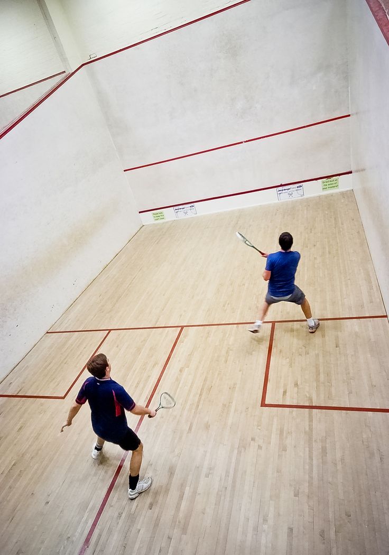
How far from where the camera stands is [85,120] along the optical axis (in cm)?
571

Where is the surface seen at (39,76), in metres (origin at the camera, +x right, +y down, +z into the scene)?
(-2.27, -2.93, 5.20)

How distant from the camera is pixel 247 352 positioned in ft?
10.7

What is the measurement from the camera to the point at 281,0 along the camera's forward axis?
15.6 ft

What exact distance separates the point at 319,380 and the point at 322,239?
2288mm

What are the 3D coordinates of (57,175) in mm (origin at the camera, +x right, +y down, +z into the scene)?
(-1942, -1448, 5043)

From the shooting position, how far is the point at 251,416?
2646mm

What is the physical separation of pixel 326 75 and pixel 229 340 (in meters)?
4.09

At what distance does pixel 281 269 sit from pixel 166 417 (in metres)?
1.50

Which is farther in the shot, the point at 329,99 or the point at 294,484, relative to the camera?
the point at 329,99

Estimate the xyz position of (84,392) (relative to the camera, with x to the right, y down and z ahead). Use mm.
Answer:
(-648, 676, 2094)

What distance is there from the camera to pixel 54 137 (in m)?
5.04

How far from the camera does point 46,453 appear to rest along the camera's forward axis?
289 cm

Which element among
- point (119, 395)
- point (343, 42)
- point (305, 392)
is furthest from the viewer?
point (343, 42)

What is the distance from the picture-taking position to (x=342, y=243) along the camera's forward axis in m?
4.31

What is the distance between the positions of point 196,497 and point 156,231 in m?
4.90

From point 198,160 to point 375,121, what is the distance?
3.49 m

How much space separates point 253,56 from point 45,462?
5.59 metres

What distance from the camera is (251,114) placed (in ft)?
18.1

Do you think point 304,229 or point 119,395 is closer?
point 119,395

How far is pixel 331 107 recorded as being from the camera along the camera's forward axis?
17.0 ft

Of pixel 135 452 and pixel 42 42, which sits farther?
pixel 42 42

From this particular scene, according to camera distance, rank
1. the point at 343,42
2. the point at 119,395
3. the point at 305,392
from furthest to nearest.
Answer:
the point at 343,42
the point at 305,392
the point at 119,395
